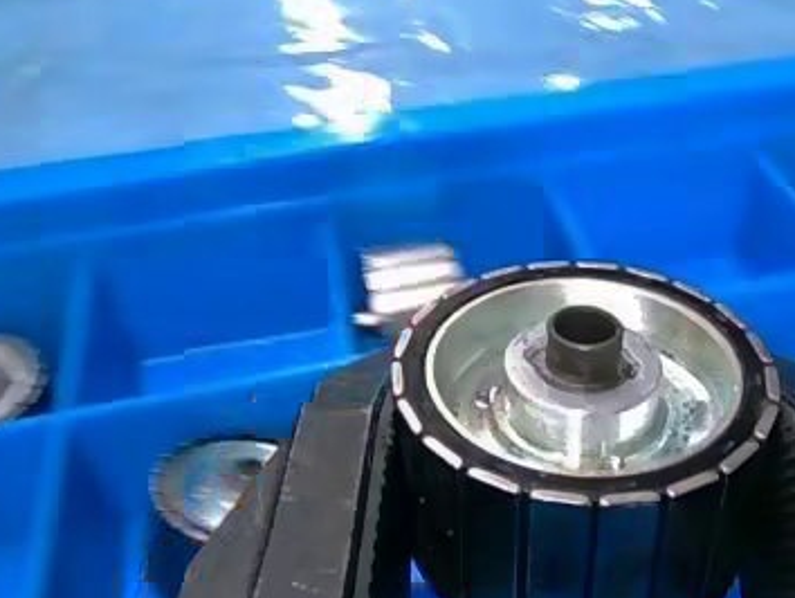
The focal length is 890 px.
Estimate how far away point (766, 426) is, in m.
0.077
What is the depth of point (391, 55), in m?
0.357
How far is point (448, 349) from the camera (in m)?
0.089
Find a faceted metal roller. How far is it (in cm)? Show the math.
Pixel: (589, 408)
Edge pixels: (405, 457), (760, 457)
Apparent span = 760 − 405 = 355 px
True span ≈ 3.1 cm
Depth = focal length × true span / apparent span = 890 × 3.1 / 355 = 7.8 cm
